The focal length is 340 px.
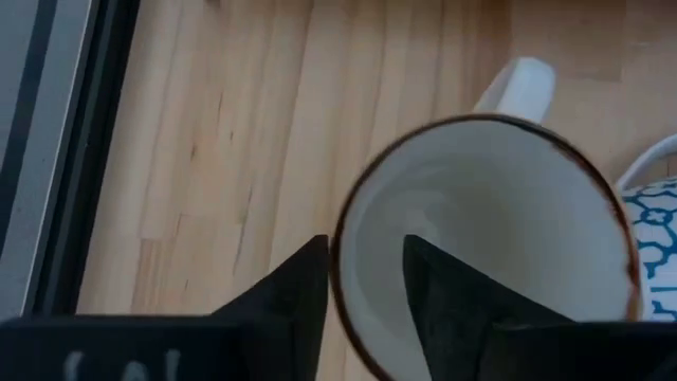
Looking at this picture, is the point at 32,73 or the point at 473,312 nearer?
the point at 473,312

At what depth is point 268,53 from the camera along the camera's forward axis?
24.3 centimetres

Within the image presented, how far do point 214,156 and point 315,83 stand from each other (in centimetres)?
8.7

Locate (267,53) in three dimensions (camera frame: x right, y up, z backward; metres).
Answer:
(-0.053, 0.100, -0.243)

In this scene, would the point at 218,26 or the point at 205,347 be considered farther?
the point at 218,26

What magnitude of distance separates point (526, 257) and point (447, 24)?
0.18m

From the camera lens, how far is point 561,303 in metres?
0.11

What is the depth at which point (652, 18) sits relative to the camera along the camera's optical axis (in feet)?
0.72

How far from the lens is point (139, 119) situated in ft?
0.81

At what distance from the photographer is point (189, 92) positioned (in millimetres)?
246

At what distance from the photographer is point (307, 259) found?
3.33 inches

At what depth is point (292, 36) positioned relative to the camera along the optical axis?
0.24 meters

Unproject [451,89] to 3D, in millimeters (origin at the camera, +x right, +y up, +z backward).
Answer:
(73, 70, -228)

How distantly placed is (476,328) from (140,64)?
284mm

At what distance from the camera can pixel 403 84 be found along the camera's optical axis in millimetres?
231

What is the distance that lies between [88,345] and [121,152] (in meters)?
0.26
